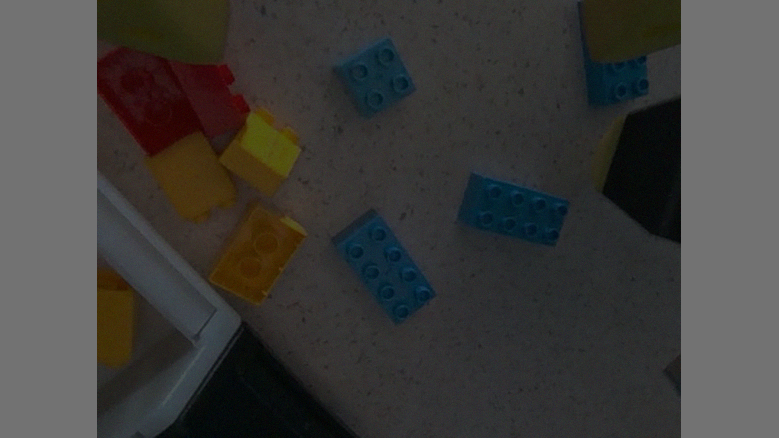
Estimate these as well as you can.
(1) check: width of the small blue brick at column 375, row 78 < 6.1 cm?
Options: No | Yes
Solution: Yes
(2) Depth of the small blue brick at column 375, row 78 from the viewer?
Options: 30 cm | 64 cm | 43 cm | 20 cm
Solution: 30 cm
